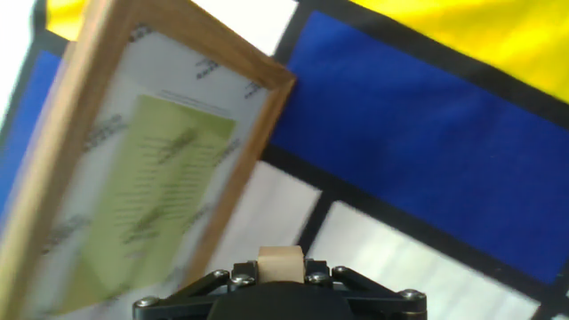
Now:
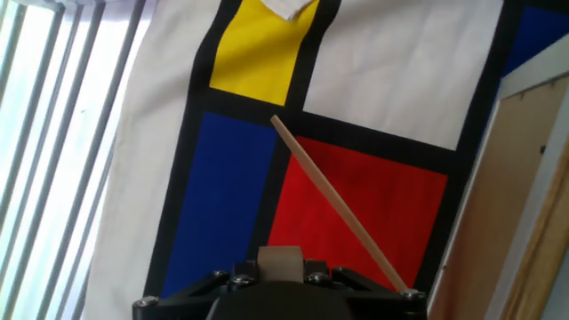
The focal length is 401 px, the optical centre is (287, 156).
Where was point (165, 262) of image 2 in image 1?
out of view
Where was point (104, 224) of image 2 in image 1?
out of view
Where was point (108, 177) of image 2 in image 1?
out of view
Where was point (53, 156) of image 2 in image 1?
out of view
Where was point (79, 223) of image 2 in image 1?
out of view
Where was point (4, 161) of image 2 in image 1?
out of view
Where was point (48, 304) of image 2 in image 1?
out of view
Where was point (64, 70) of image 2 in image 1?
out of view
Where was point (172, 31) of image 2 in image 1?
out of view
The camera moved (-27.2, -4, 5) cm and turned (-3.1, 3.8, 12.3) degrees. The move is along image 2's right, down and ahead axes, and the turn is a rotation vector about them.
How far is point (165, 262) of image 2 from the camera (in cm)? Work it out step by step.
Match in image 1: out of view, so can't triangulate
Depth by eye: about 45.7 cm
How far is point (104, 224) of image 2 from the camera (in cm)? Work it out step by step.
Match in image 1: out of view, so can't triangulate
Depth by eye: about 45.5 cm
